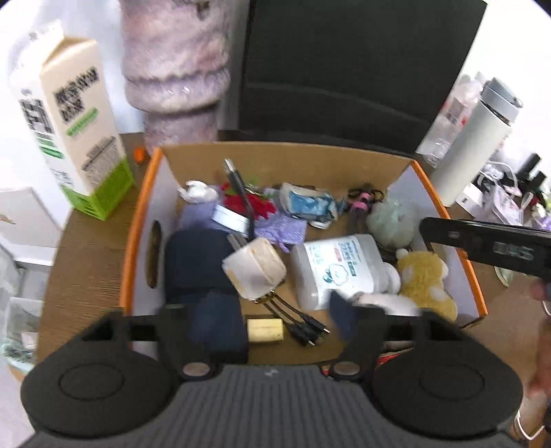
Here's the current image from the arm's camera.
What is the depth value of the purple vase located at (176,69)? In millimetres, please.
201 millimetres
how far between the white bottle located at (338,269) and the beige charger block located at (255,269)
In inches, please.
2.9 inches
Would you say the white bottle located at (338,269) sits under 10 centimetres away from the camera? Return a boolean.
False
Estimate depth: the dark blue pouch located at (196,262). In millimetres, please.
218 millimetres
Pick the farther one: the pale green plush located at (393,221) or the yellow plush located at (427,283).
The pale green plush
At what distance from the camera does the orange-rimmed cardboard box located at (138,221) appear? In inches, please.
7.5 inches
